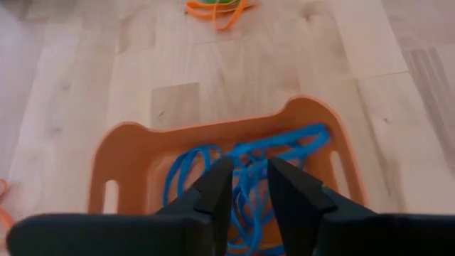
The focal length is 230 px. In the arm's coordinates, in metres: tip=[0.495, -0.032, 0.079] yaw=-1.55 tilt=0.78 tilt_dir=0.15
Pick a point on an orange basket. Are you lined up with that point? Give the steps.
Orange basket: at (138, 152)
Going straight down, the gripper lands at: (255, 193)
Error right in the image ≈ -0.085 m
Error up in the image ≈ 0.028 m
Image right, in the arm's axes = (cos(yaw), sin(yaw)) = (cos(-1.55), sin(-1.55)) = (0.021, -1.000)
Image up, in the arm's axes = (-sin(yaw), cos(yaw)) = (1.000, 0.021)
Move = error right * image right + error up * image up = -0.085 * (0.021, -1.000) + 0.028 * (1.000, 0.021) = (0.026, 0.086) m
Goal = tip + move = (0.495, -0.032) + (0.026, 0.086) = (0.521, 0.054) m
Length of the move = sqrt(0.026^2 + 0.086^2) = 0.090 m
Lined up (within 0.02 m)? 0.090 >= 0.02, so no
